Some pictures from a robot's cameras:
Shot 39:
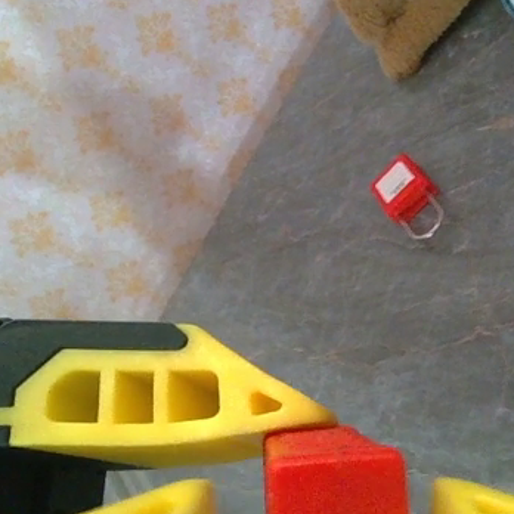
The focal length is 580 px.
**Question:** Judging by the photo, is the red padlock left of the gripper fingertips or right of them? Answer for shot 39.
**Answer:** right

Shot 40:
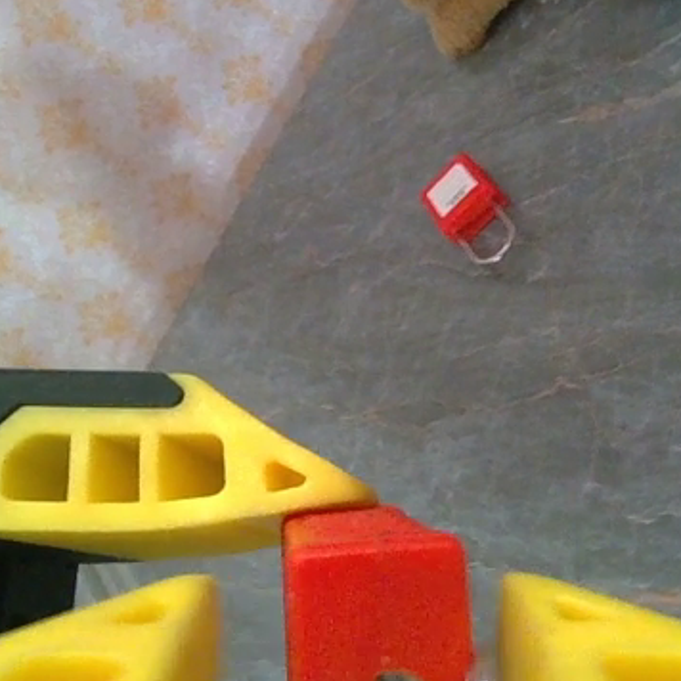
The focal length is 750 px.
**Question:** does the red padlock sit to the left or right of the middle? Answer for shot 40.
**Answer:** right

